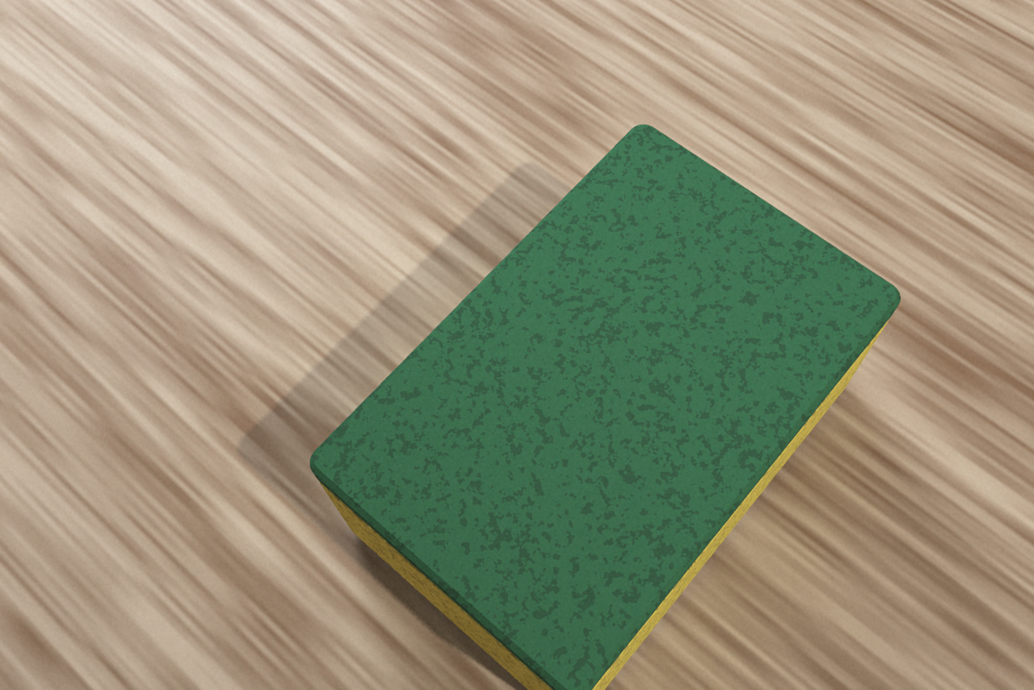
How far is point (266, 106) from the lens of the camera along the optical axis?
0.855 ft

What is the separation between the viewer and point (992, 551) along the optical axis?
0.209 meters

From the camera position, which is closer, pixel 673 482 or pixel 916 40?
pixel 673 482

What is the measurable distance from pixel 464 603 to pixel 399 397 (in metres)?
0.037

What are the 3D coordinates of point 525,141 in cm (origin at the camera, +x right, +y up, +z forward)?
(0.2, 4.9, 25.4)

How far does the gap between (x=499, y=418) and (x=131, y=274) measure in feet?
0.357

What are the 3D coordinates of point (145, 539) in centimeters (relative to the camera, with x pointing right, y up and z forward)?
(-7.6, -4.0, 21.5)

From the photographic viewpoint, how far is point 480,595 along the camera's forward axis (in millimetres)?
168

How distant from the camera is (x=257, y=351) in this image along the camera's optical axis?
0.763ft

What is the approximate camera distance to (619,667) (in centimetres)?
19.1

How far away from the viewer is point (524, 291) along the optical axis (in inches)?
7.50

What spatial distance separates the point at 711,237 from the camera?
0.636ft

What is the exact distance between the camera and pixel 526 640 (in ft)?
0.540

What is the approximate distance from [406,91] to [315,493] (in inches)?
4.07

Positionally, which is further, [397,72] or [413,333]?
[397,72]

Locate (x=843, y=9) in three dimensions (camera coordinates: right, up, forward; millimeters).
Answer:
(83, 85, 267)

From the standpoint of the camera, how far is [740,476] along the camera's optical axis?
0.175 m

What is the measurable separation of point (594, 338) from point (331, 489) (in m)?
0.052

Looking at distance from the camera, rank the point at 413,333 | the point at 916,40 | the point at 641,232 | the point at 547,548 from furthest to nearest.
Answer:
the point at 916,40 → the point at 413,333 → the point at 641,232 → the point at 547,548

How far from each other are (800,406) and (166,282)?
5.66 inches

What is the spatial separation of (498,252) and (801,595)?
0.322 feet

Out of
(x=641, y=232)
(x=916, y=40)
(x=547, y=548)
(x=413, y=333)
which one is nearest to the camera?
(x=547, y=548)

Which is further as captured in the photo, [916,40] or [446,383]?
[916,40]
